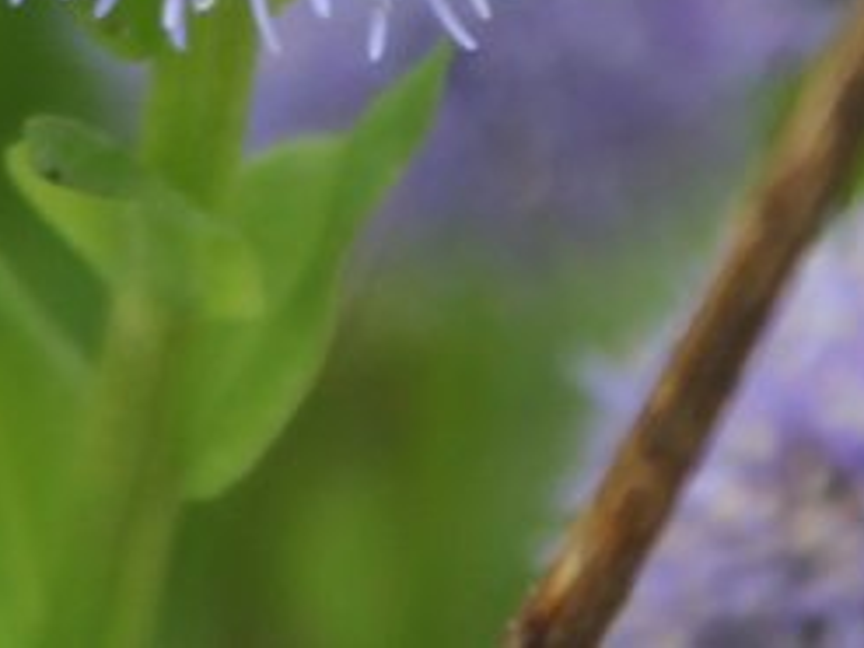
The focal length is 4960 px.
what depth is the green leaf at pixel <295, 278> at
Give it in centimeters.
Approx. 11.1 cm
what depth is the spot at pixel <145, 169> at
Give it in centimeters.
Approx. 10.5 cm
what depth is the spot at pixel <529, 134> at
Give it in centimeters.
Approx. 16.0 cm
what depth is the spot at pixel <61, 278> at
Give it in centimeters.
Approx. 18.6 cm
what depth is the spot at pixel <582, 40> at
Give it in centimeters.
Approx. 15.9 cm
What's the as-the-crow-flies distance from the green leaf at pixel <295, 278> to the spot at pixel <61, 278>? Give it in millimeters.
Approx. 77 mm
